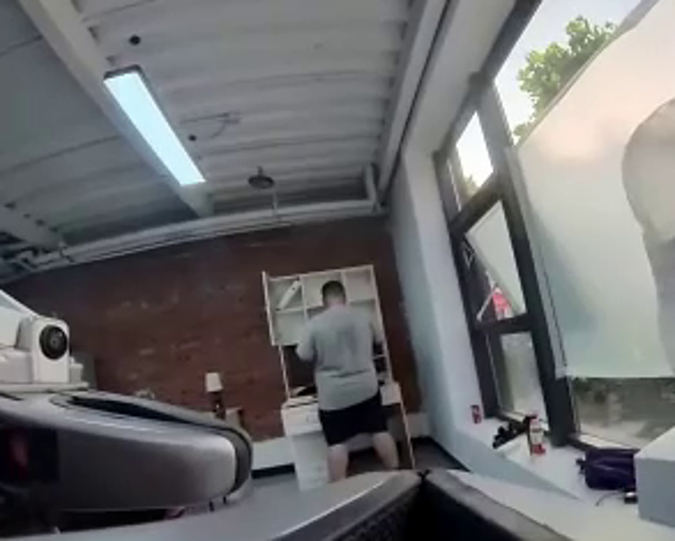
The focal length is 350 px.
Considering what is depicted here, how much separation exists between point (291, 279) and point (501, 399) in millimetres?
2141

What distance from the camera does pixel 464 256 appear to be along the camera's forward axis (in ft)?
8.15

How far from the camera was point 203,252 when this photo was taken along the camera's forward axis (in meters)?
3.60

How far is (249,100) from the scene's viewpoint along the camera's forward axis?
2.39 m

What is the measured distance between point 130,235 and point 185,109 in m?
1.65

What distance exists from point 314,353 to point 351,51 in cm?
204.2

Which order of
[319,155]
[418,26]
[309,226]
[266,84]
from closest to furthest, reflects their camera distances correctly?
[418,26] < [266,84] < [319,155] < [309,226]

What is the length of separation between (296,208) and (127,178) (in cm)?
153.8

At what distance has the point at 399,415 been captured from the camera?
283.2 cm

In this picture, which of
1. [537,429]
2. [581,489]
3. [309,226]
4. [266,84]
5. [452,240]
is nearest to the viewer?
[581,489]

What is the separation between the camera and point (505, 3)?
1.40 meters

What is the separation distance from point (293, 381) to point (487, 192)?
2382 millimetres

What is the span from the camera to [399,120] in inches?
98.71

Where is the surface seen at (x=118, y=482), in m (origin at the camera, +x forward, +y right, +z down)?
(0.100, -0.076, 0.067)

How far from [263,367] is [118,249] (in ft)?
6.17

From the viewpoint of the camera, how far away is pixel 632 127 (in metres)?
0.90

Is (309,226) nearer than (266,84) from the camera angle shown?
No

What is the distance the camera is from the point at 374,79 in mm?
2338

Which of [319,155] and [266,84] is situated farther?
[319,155]

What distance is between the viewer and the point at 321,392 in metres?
2.50

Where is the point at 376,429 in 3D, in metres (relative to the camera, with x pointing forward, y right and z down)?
(2.445, 0.258, 1.187)

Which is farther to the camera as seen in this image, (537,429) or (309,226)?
(309,226)

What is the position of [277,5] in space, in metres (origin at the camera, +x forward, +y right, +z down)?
(1.716, -0.385, -1.428)
